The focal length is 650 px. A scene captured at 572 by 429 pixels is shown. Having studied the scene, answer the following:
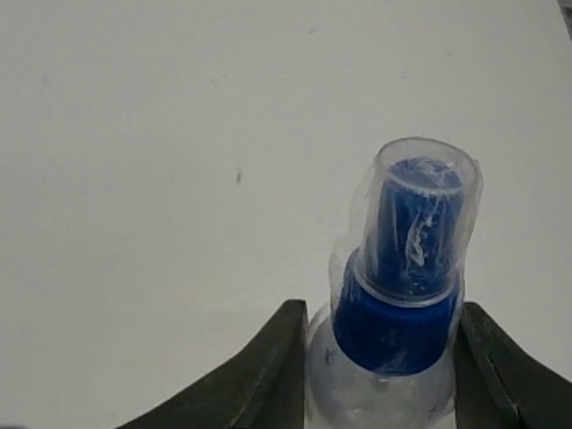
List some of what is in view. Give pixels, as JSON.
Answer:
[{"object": "clear blue-capped bottle", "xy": [390, 364]}]

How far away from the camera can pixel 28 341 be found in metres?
0.351

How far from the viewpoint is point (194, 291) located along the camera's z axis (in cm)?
37.2

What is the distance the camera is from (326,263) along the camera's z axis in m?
0.389

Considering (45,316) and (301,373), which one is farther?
(45,316)

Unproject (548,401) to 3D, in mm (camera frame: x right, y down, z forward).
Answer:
(35, 25, 82)

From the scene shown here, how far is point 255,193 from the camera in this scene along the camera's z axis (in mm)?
406

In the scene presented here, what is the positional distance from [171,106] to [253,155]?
0.061 m

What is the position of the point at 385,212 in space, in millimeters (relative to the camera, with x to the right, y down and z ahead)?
(18, 0, 115)

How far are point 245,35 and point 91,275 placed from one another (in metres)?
0.199

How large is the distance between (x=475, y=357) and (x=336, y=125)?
13.50 inches

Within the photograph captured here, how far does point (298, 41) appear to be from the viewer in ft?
1.533

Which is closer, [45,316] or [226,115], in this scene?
[45,316]

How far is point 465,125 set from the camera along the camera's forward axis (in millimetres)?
450

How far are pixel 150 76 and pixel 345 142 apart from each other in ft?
0.436

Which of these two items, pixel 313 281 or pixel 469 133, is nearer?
pixel 313 281

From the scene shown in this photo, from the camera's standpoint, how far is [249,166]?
414 millimetres

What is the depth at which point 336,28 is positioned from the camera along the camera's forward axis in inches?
18.81
